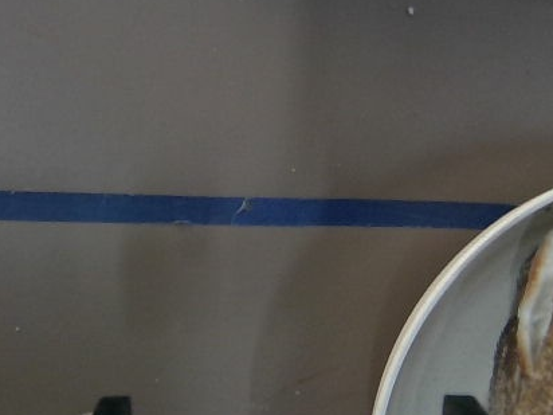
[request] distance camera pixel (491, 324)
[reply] 23.0 centimetres
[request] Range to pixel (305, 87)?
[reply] 20.7 centimetres
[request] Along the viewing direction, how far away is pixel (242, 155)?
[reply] 20.7 centimetres
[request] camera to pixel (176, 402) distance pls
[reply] 21.9 centimetres
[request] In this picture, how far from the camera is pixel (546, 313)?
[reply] 21.1 centimetres
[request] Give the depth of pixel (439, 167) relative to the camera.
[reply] 22.2 centimetres
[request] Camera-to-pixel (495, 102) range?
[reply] 22.2 centimetres
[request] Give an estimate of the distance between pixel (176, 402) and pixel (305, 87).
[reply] 11.8 centimetres
